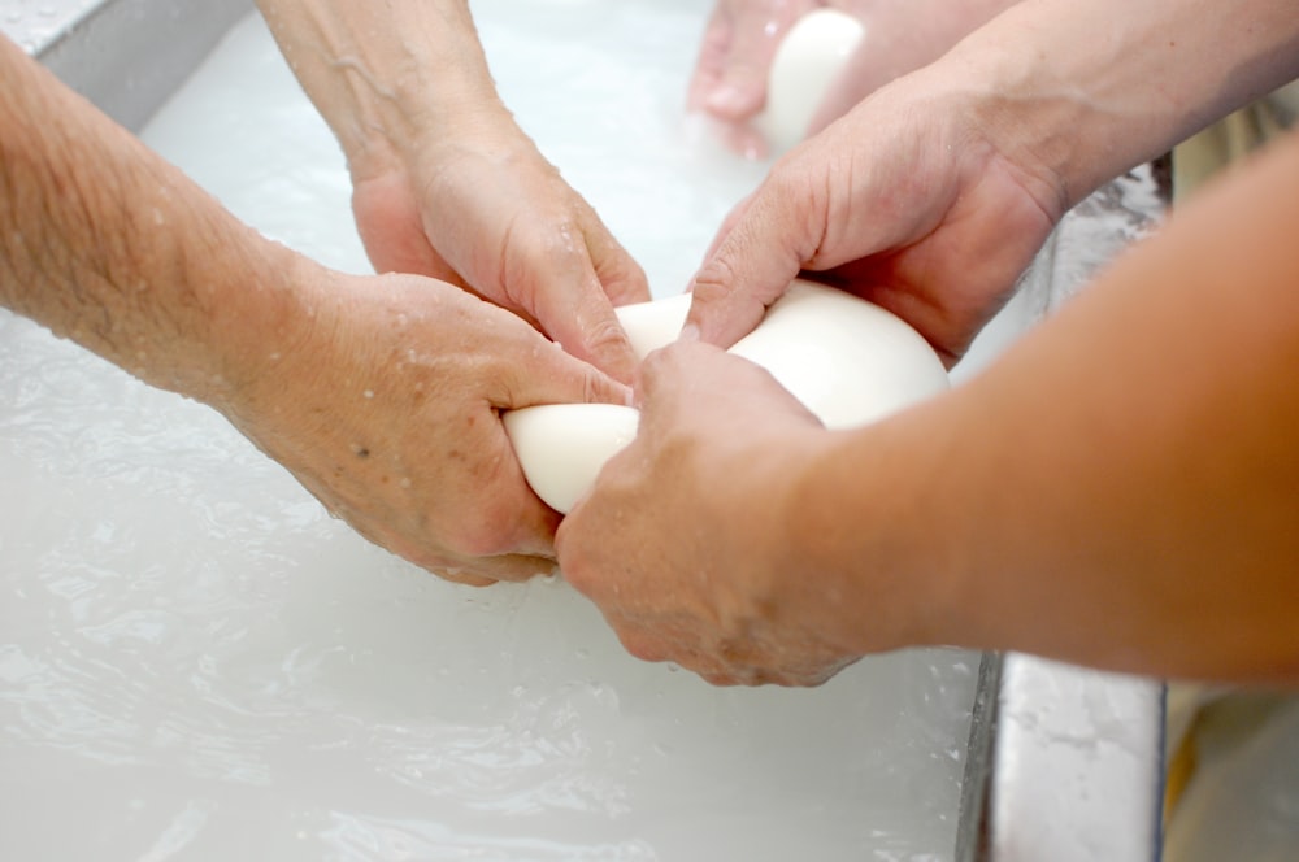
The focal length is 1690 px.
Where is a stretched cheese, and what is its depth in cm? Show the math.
Position in the image: (787, 343)
Edges: (511, 440), (920, 335)
Size in pixels = √((920 − 511)² + (440 − 335)²) = 422 px
Physical size ≈ 17.0 cm
Distance = focal length × physical size / size in pixels = 1690 × 17.0 / 422 = 68.1 cm
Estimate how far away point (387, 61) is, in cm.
82.5
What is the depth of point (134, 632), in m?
0.699
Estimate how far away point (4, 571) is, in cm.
71.4
